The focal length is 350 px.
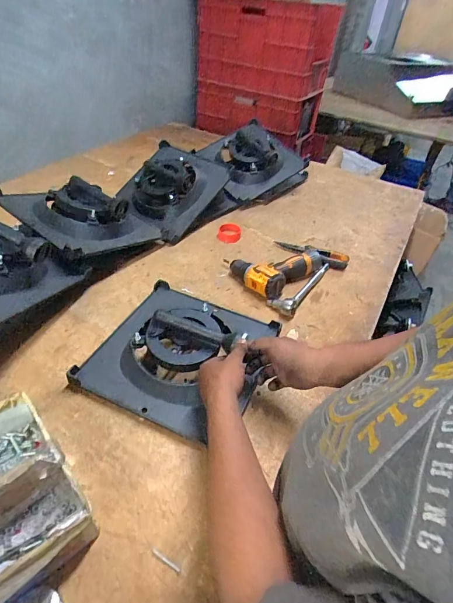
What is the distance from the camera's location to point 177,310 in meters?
0.72

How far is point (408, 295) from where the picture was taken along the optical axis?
4.441 feet

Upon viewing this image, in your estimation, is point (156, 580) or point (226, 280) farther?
point (226, 280)

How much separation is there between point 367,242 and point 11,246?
0.92m

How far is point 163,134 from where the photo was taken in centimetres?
161.6

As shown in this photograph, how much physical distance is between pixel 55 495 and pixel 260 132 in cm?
122.3

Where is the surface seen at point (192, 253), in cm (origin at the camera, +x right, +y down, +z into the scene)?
(-9.2, -12.9, 95.0)

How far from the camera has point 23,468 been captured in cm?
42.8

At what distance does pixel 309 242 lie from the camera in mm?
1041

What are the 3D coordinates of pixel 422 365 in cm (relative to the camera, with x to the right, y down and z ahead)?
(15.5, 5.1, 28.0)

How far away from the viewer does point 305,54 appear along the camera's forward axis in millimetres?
1455

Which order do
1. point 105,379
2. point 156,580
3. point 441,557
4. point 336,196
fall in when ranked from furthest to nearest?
1. point 336,196
2. point 105,379
3. point 156,580
4. point 441,557

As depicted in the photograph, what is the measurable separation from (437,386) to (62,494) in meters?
0.49

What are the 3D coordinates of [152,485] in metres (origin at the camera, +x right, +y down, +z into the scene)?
(-0.108, 0.270, 0.519)

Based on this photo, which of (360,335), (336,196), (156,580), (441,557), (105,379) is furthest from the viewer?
(336,196)

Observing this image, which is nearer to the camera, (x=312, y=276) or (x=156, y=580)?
(x=156, y=580)

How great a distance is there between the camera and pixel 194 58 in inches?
82.76

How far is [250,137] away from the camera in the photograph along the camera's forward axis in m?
1.24

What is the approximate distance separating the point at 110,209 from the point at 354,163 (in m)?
1.92

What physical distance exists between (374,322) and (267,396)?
12.97 inches

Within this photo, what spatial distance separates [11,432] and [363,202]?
3.995 feet

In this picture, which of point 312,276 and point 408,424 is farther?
point 312,276

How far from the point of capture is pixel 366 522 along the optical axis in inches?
7.94
